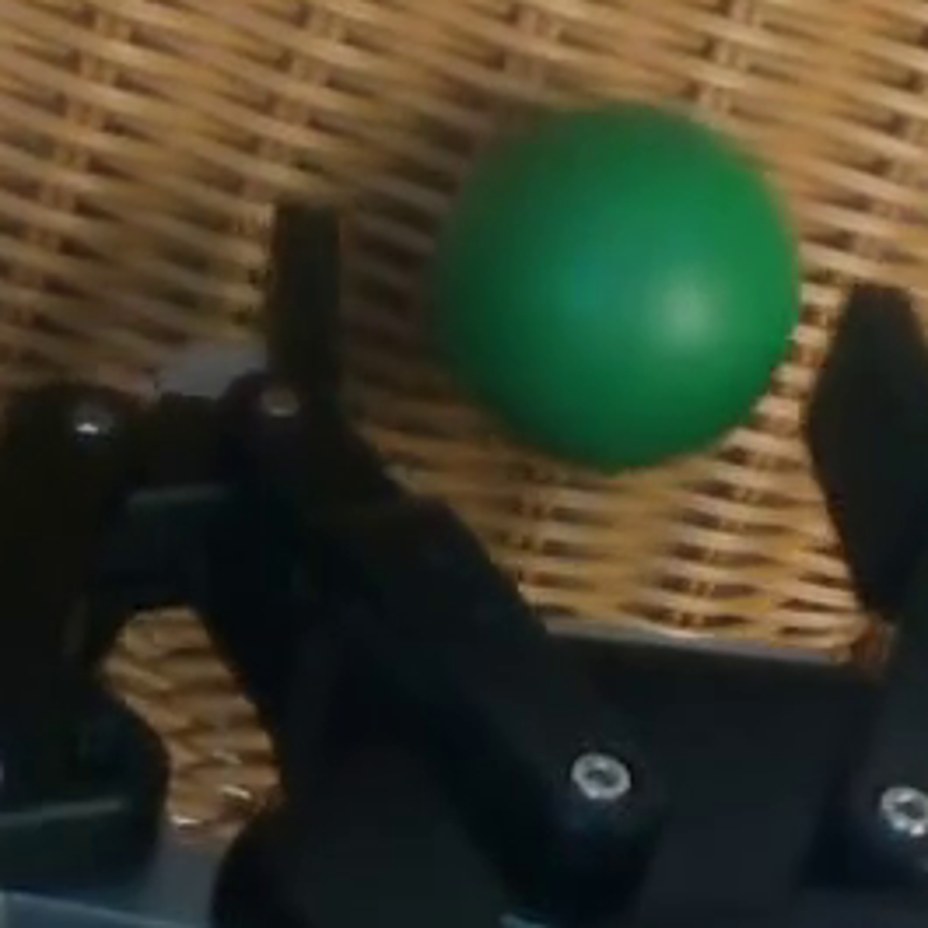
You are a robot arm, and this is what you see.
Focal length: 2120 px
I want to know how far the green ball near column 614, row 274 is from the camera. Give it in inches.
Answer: approx. 8.7 in
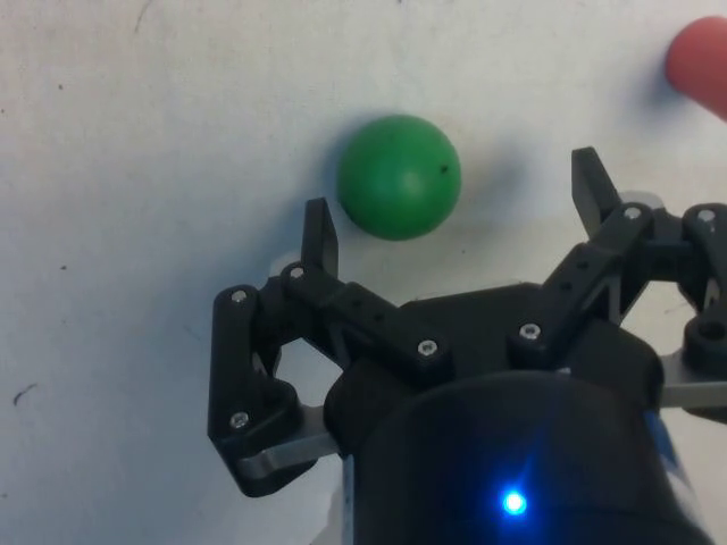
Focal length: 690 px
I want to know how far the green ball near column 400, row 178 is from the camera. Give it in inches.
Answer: approx. 8.9 in
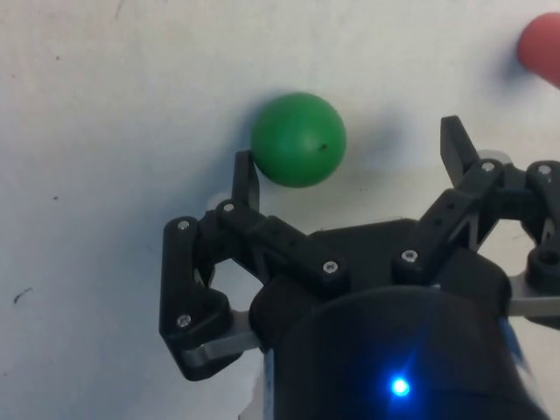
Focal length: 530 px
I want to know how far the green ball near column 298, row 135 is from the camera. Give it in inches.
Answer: approx. 8.6 in
